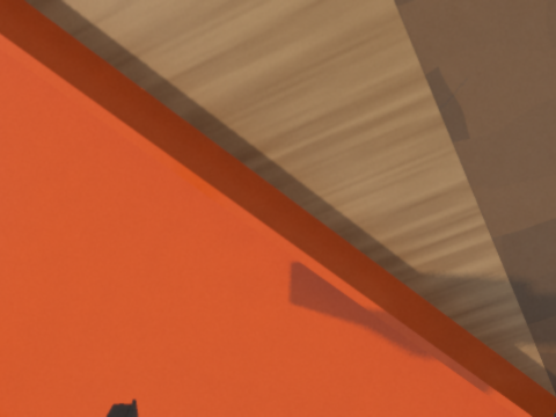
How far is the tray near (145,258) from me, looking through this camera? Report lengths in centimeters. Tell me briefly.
Looking through the camera, the tray near (145,258) is about 17.3 cm away.
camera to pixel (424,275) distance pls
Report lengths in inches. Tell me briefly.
The estimated depth of pixel (424,275) from the camera is 6.9 in.
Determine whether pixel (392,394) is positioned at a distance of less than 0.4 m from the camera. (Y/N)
Y
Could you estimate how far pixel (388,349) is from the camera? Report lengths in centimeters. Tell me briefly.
Pixel (388,349) is at a depth of 18.6 cm.
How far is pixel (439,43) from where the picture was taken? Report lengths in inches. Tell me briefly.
From where the picture was taken, pixel (439,43) is about 5.6 in away.
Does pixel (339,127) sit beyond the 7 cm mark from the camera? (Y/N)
Y
